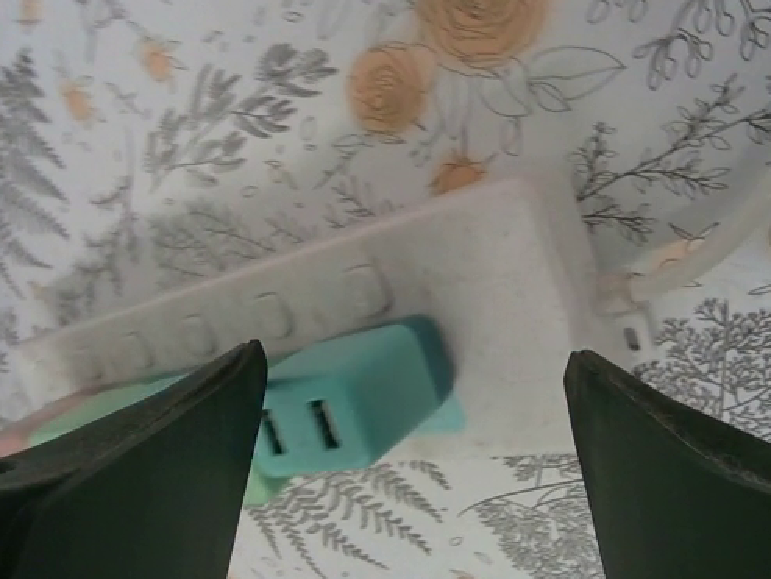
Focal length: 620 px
If this photo were rotated 90 degrees clockwise, would the outlet at (489, 259) be above or below the teal plug at (347, 397)?
Below
If the outlet at (489, 259) were pulled directly toward the teal plug at (347, 397), would it move to the right or left in the image?
Left
